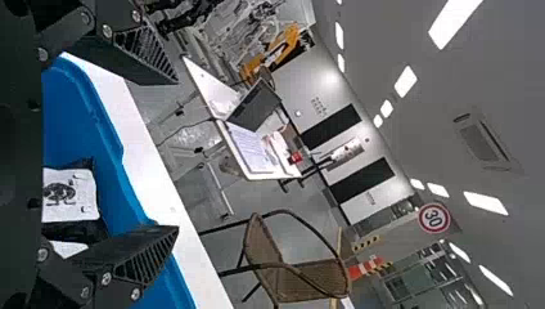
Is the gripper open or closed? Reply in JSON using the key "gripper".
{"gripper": "open"}
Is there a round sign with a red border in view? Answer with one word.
Yes
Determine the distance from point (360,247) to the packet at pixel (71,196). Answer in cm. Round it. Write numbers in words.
eight hundred six centimetres
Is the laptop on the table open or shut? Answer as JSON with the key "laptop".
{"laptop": "open"}
